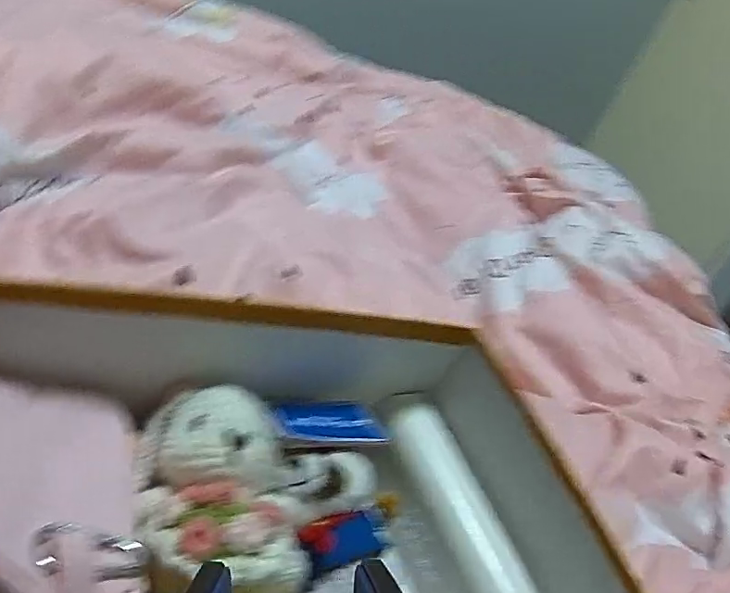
Input: Where in the image do you see a pink quilt, and how far from the camera (in inches)?
Output: (74, 183), 21.2 inches
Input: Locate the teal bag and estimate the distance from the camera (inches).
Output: Not in view
Input: Need depth of point (662, 203) from the camera. [inches]
Output: 95.7 inches
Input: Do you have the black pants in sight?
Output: No
Input: How far back from the lens is point (132, 569), in inches?
Output: 9.3 inches
